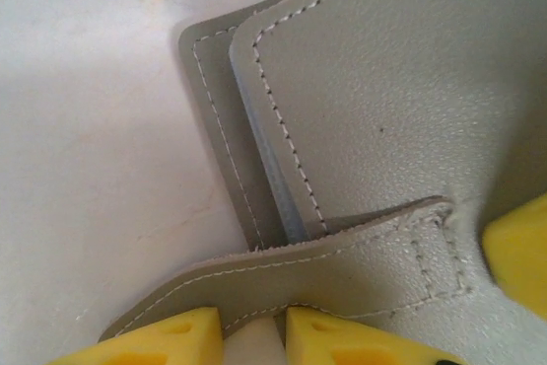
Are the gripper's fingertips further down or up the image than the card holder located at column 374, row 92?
down
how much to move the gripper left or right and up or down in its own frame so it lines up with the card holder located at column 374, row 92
2.4 cm right; 5.4 cm up
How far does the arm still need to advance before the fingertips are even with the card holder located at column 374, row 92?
about 0.7 cm
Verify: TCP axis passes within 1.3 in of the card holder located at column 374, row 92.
no
